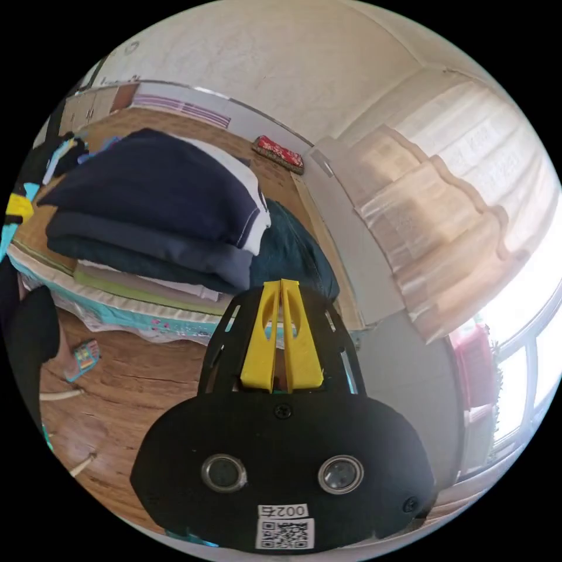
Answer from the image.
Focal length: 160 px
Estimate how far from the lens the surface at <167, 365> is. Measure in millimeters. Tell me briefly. From the lens, the surface at <167, 365> is about 757 mm away.
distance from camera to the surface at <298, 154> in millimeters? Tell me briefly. Looking through the camera, the surface at <298, 154> is about 1679 mm away.
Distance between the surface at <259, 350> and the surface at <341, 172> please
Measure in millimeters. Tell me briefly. The 3D distance between the surface at <259, 350> and the surface at <341, 172> comes to 1620 mm.
